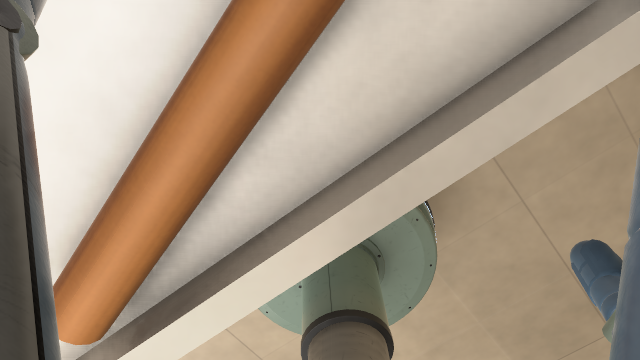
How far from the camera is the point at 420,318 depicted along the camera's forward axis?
154.0 centimetres

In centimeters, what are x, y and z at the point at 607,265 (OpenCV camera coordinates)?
(9.4, 2.8, 16.9)

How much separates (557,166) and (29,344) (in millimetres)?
1420

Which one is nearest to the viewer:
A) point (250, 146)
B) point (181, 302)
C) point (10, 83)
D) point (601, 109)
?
point (10, 83)

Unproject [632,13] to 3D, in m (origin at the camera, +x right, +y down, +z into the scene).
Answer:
(0.120, -0.064, 0.200)

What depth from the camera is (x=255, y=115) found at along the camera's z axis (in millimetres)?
214

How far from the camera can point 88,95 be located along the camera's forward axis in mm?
237

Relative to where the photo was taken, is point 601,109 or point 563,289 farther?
point 563,289

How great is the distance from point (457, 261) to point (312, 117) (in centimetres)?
128.7

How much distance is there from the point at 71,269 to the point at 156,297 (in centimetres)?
5.7

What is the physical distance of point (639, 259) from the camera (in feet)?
0.152

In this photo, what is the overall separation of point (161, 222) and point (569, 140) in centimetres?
126.4

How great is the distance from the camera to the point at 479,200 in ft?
4.450

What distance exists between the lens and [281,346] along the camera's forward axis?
1.574m

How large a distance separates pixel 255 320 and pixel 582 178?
38.54 inches

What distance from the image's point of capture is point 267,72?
0.658 feet

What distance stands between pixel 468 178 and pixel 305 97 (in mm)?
1151

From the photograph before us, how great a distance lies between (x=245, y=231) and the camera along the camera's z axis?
0.275 metres

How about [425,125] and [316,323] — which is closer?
[425,125]

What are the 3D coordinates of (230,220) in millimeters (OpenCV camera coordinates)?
(-47, 21, 271)

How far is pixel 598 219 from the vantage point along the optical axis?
1.396 metres

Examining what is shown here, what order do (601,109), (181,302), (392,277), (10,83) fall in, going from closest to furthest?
(10,83) < (181,302) < (392,277) < (601,109)

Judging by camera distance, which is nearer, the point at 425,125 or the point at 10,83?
the point at 10,83
